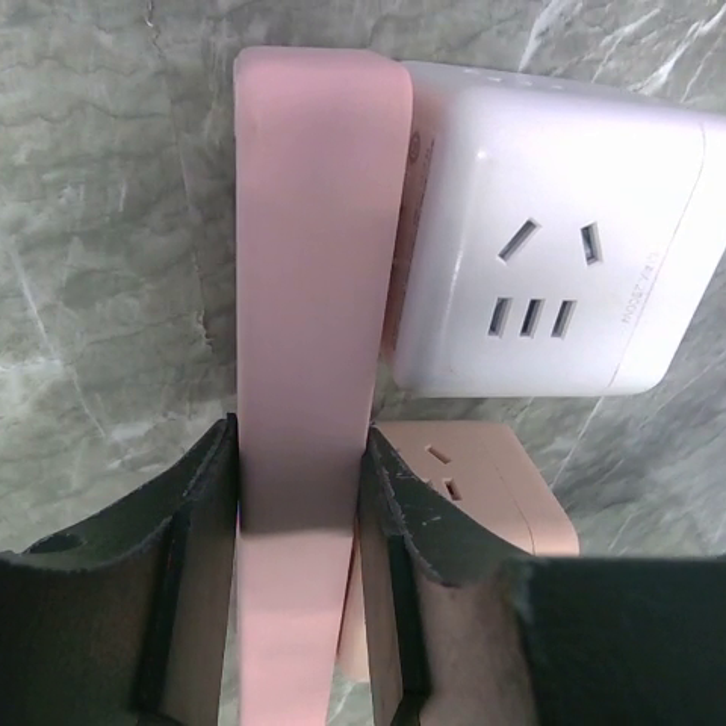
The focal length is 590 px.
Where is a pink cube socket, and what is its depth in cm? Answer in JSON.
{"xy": [481, 484], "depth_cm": 15.8}
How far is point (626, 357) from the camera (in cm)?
12.1
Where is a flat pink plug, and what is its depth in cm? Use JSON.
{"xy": [307, 289], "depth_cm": 10.8}
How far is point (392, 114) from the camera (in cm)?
9.6
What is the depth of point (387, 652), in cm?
8.6
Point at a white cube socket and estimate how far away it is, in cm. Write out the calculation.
Location: (572, 244)
Edges: (400, 228), (721, 253)
Size in pixels = √((721 - 400)² + (253 - 228)²) = 322 px
Actual size ≈ 6.2 cm
Depth = focal length × actual size / size in pixels = 590 × 6.2 / 322 = 11.4 cm
